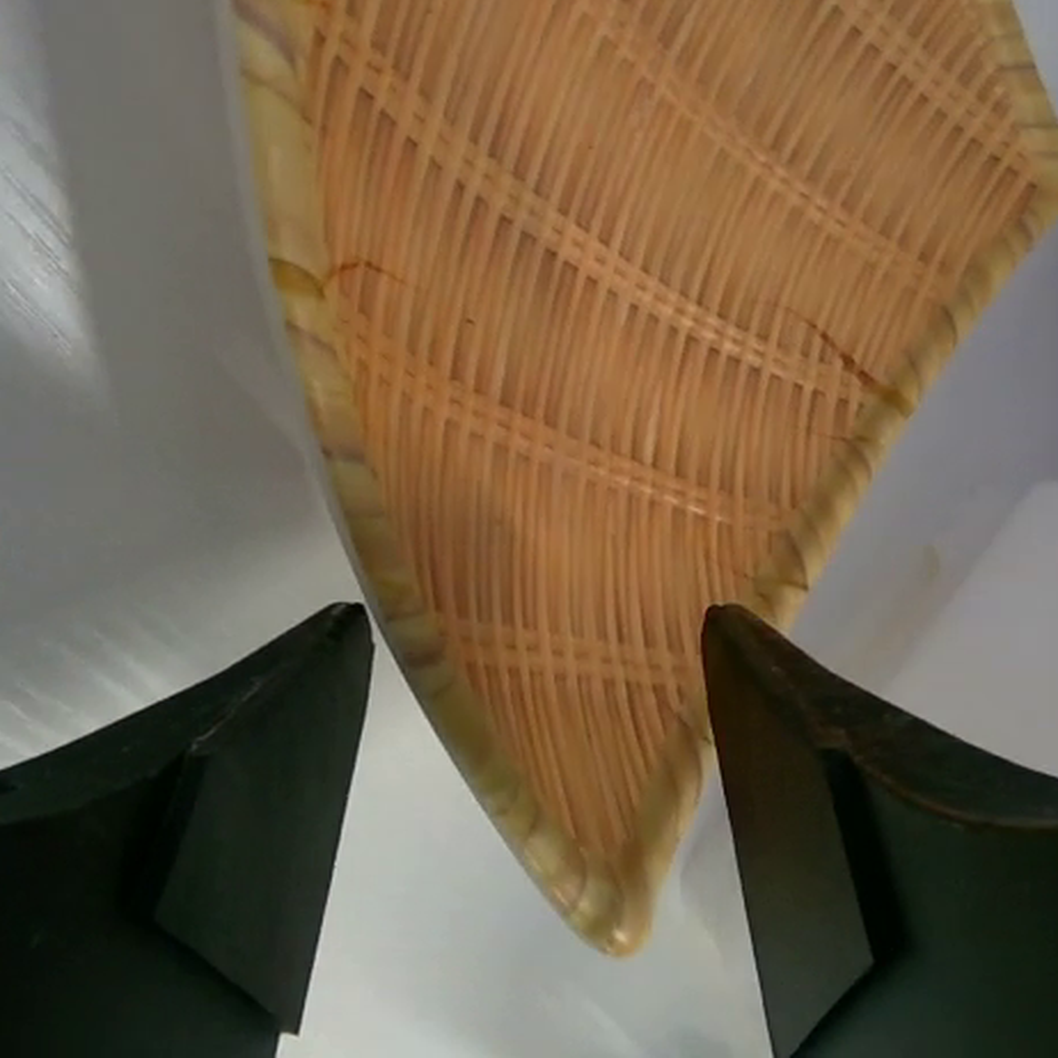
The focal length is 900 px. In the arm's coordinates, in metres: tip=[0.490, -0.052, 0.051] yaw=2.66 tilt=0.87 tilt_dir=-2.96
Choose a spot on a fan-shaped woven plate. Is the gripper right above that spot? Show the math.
Fan-shaped woven plate: at (676, 303)
Where the gripper would land: (507, 605)
Error right in the image ≈ 0.067 m
Error up in the image ≈ 0.041 m
Image right, in the arm's axes = (cos(yaw), sin(yaw)) = (cos(2.66), sin(2.66)) = (-0.886, 0.463)
Image up, in the arm's axes = (-sin(yaw), cos(yaw)) = (-0.463, -0.886)
Move = error right * image right + error up * image up = 0.067 * (-0.886, 0.463) + 0.041 * (-0.463, -0.886) = (-0.078, -0.005) m
Goal = tip + move = (0.490, -0.052) + (-0.078, -0.005) = (0.412, -0.057) m
Length of the move = sqrt((-0.078)^2 + (-0.005)^2) = 0.078 m
Lined up (within 0.02 m)? 0.078 >= 0.02, so no
